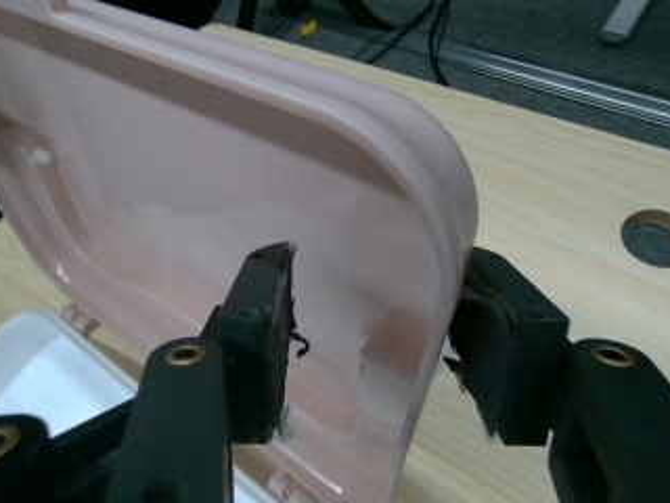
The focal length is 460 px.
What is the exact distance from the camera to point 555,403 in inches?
2.91

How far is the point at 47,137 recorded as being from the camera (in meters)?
0.20

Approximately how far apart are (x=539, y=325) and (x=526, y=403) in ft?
0.05

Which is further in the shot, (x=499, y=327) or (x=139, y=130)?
(x=139, y=130)

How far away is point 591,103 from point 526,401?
1.39 m

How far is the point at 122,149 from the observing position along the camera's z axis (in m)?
0.18

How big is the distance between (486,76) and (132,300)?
53.07 inches

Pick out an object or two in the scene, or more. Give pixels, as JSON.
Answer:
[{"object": "lid", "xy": [202, 179]}]

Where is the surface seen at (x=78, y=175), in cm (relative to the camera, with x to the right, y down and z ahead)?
(-11.9, -3.6, 20.9)

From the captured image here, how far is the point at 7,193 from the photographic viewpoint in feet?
0.68

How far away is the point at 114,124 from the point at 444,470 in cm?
26.5

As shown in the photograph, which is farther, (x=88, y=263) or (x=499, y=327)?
(x=88, y=263)

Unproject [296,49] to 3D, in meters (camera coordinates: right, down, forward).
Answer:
(-0.044, -0.230, 0.515)

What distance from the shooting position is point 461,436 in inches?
11.47

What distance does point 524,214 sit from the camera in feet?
1.18

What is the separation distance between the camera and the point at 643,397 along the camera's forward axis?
2.31 inches

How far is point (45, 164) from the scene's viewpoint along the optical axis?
0.20 meters

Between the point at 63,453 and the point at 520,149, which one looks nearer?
the point at 63,453
